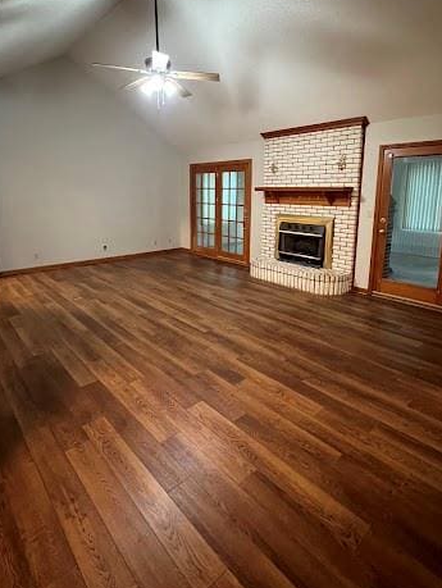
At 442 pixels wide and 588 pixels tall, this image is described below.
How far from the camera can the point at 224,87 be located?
14.6 ft

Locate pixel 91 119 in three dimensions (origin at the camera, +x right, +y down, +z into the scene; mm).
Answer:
(-2464, -3326, 5743)

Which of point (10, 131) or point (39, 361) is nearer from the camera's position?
point (39, 361)

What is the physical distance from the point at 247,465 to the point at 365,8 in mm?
3673

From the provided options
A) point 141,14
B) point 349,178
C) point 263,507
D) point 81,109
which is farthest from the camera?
point 81,109

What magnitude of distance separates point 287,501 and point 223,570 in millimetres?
434

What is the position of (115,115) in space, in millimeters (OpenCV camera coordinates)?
(-2100, -3566, 6019)

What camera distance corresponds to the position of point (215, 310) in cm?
415

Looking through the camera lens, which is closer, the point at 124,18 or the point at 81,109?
the point at 124,18

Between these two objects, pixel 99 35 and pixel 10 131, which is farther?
pixel 10 131

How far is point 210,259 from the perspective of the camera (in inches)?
281

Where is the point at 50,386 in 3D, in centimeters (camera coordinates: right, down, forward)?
(-132, 68, 264)

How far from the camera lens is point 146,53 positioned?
14.2 feet

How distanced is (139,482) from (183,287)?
11.2 feet

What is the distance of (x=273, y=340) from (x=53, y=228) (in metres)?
4.70

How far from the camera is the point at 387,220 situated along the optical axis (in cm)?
434

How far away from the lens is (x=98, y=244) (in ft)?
21.3

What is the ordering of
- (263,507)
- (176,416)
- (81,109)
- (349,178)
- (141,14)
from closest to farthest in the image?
(263,507) < (176,416) < (141,14) < (349,178) < (81,109)

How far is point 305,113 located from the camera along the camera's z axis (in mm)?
4464

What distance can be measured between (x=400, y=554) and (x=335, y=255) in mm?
3961

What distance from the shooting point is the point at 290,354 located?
3134 mm

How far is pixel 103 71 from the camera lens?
17.3 ft

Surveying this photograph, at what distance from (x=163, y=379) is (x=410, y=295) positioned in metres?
3.50
